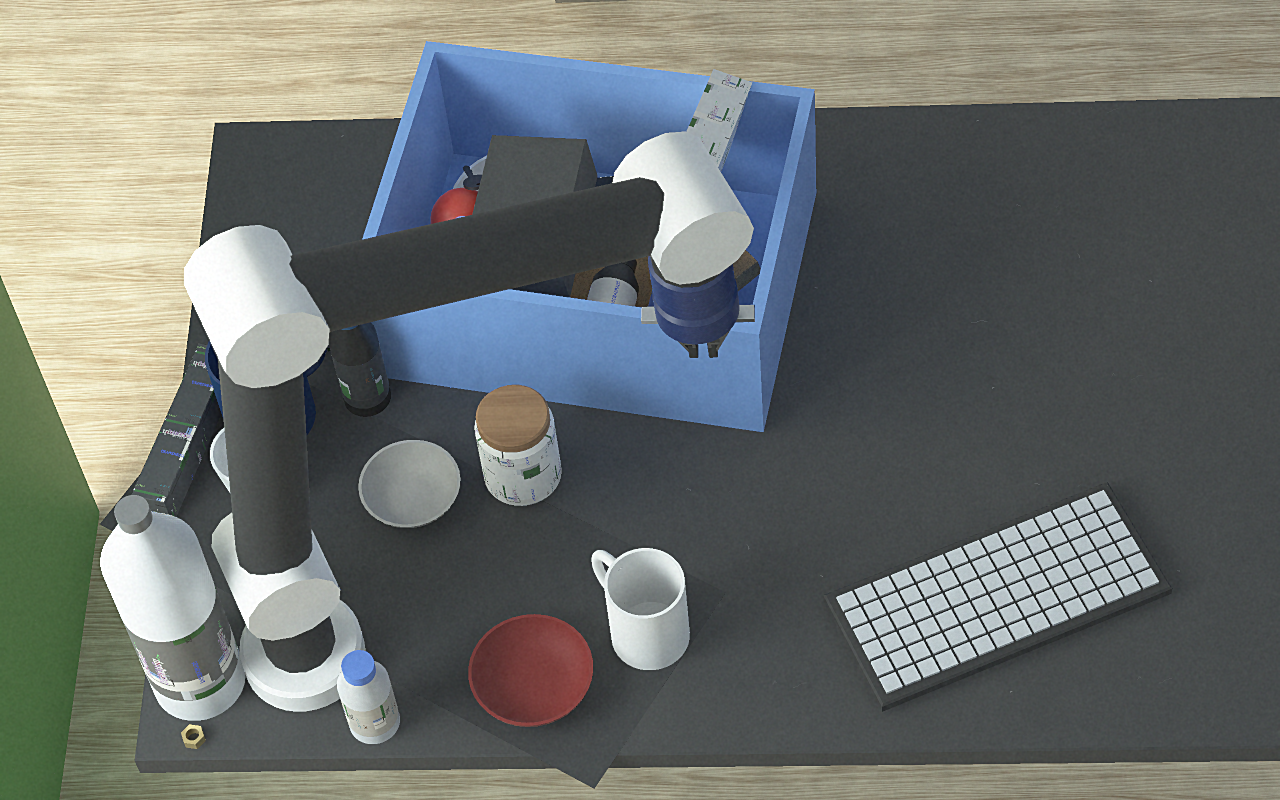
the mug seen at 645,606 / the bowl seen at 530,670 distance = 0.4 feet
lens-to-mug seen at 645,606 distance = 9.0 feet
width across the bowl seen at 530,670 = 0.4 feet
